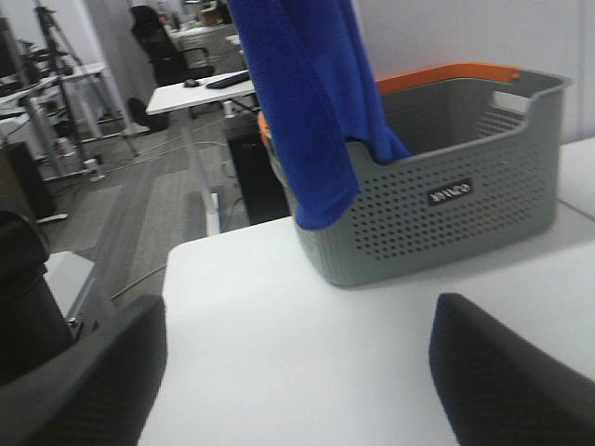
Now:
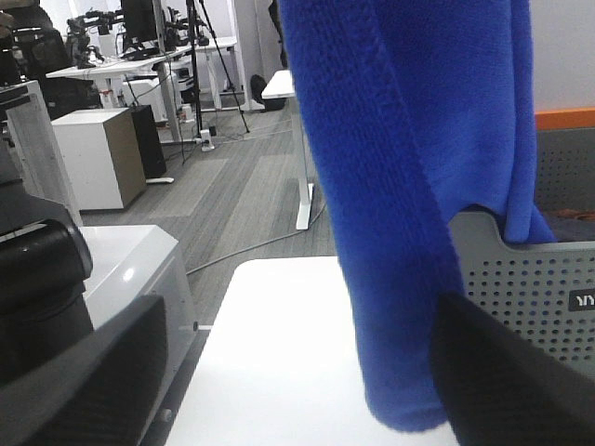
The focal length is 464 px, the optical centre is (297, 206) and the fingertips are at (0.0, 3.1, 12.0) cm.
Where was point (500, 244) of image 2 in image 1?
[373, 164]
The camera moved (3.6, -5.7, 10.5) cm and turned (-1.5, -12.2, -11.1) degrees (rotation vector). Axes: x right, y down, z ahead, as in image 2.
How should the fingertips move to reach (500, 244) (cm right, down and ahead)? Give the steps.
Same point in image 1: (373, 164)
Lens distortion: small
With the camera's turn undone = (373, 164) rotated by (1.5, 12.2, 11.1) degrees = (488, 175)
Disparity in y = 175 - 244 = -69 px
Pixels from centre = 175 - 206 = -31 px
Depth = (focal length * move down - pixels from centre * move ahead) / disparity = (464 * (-5.7) - (-31) * 10.5) / (-69) = (-2644.8 - (-325.5)) / (-69) = -2319.3 / (-69) = 33.6 cm
Right of the camera: about 14.5 cm
Down from the camera: about 2.7 cm
From the fingertips = (right, down, depth) - fingertips = (14.5, 2.7, 33.6) - (0.0, 3.1, 12.0) = (14.5, -0.4, 21.6) cm
Between the fingers? no
